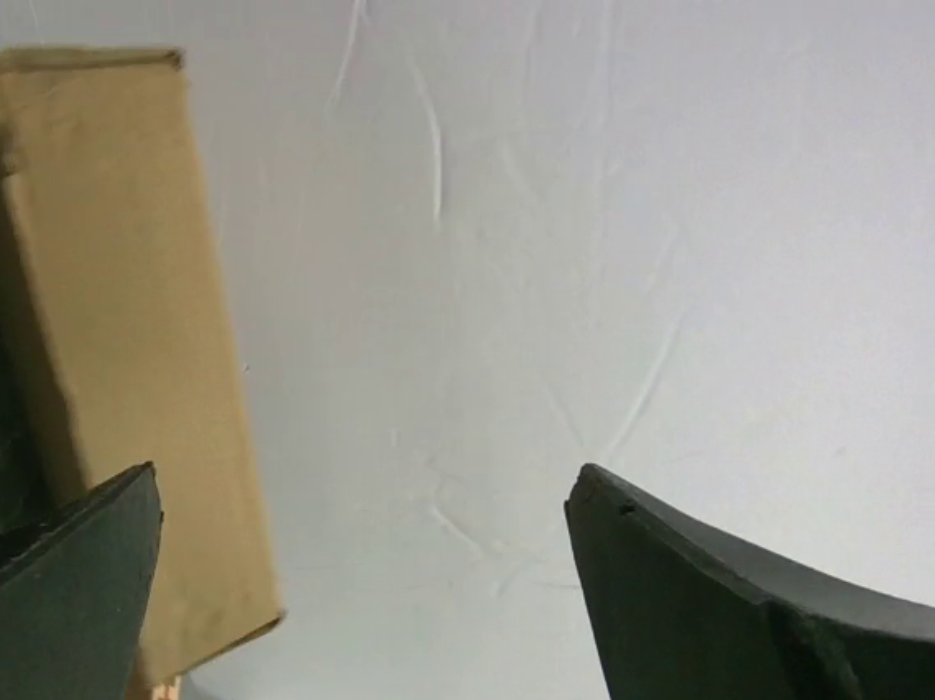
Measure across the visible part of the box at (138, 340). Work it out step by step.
Real size ≈ 20.9 cm
Edge pixels: (46, 48), (234, 645)
Apparent size = √((234 - 46)² + (645 - 48)²) = 626 px
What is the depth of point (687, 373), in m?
0.348
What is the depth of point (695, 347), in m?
0.341
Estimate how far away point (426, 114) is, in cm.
29.4
